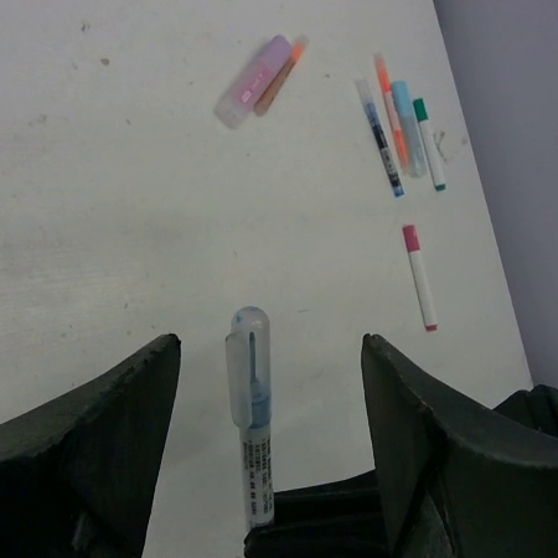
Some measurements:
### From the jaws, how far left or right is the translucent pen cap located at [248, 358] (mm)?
9mm left.

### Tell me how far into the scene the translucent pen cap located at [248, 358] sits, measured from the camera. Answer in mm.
151mm.

